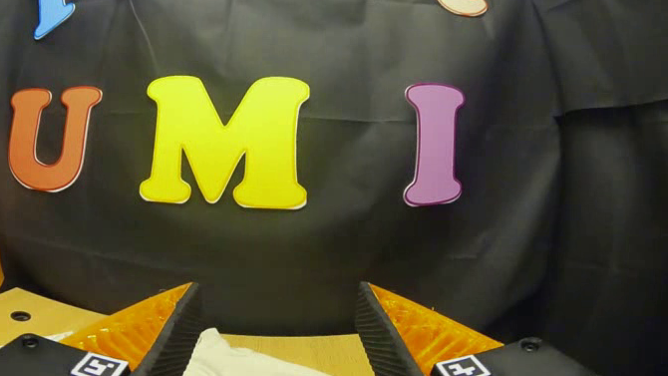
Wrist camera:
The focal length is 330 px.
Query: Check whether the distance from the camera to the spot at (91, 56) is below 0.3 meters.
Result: no
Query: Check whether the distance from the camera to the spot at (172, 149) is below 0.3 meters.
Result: no
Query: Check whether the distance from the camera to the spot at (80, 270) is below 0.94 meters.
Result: yes
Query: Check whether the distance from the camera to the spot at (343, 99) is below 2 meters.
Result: yes
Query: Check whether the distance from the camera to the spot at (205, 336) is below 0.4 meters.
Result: no
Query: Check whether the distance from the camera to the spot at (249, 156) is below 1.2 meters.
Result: yes
